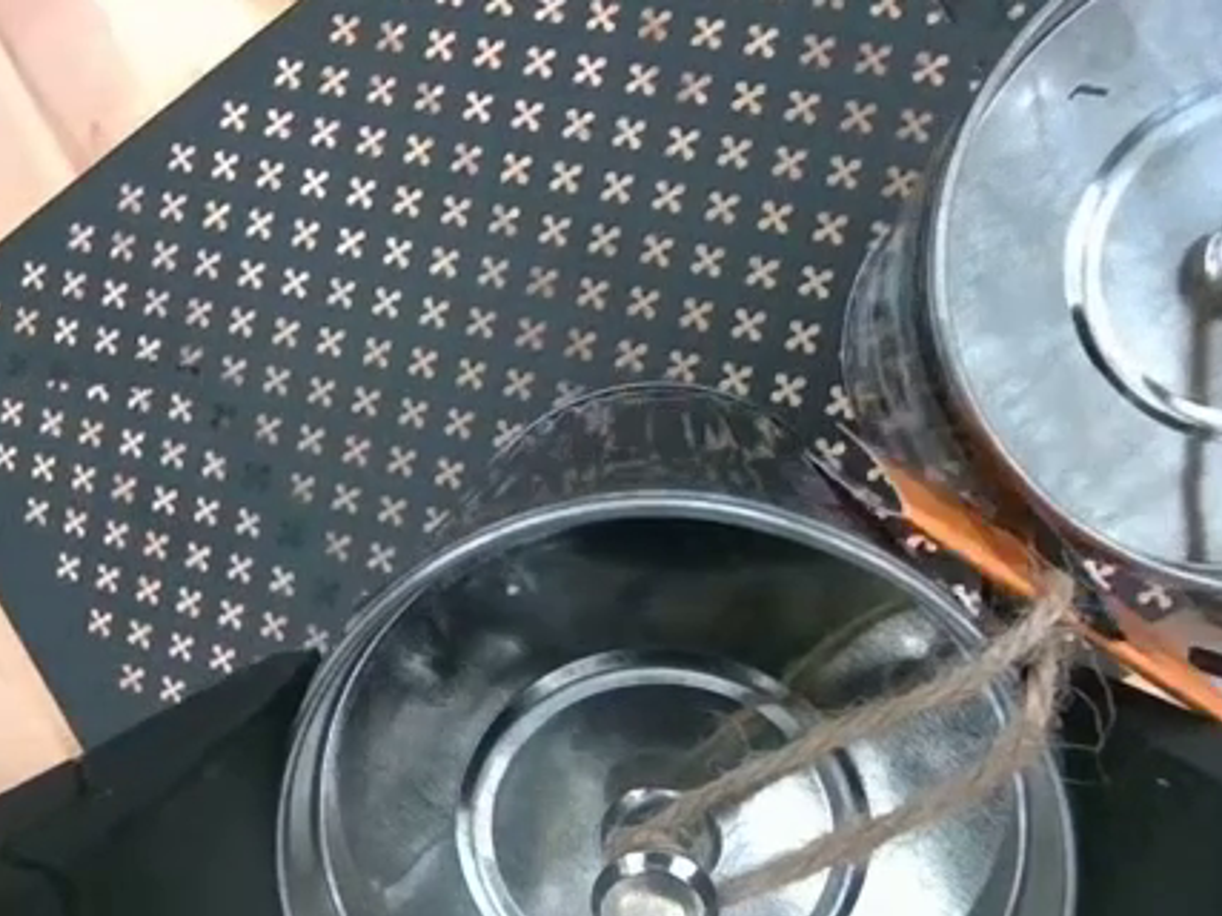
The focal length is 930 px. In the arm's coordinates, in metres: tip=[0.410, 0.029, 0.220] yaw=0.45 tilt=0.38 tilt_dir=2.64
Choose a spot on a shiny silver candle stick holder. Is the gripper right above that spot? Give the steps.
Shiny silver candle stick holder: at (673, 802)
Going straight down, the gripper lands at: (650, 676)
Offset right in the picture ≈ 0.006 m
Offset up in the picture ≈ -0.006 m
Picture right, in the arm's axes = (cos(yaw), sin(yaw)) = (cos(0.45), sin(0.45)) = (0.900, 0.435)
Picture up, in the arm's axes = (-sin(yaw), cos(yaw)) = (-0.435, 0.900)
Move = offset right × picture right + offset up × picture up = 0.006 × (0.900, 0.435) + (-0.006) × (-0.435, 0.900) = (0.008, -0.003) m
New position = tip + move = (0.410, 0.029) + (0.008, -0.003) = (0.418, 0.026) m
Distance to move = √(0.008² + (-0.003)²) = 0.009 m
Lined up (within 0.02 m)? 0.009 < 0.02, so yes
